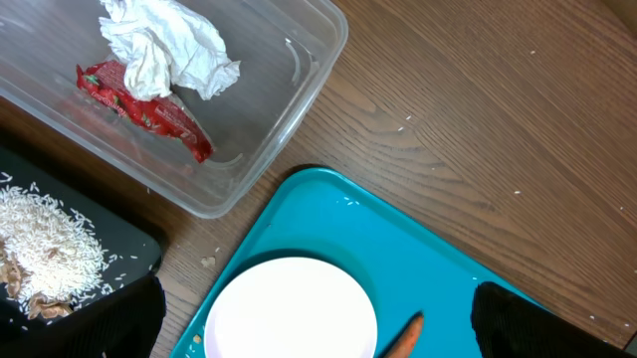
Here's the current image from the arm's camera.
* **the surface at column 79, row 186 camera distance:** 32 cm
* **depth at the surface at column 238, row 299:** 35 cm
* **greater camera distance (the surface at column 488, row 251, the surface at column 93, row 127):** The surface at column 488, row 251
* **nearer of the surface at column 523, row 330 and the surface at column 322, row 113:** The surface at column 523, row 330
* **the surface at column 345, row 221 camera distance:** 36 cm
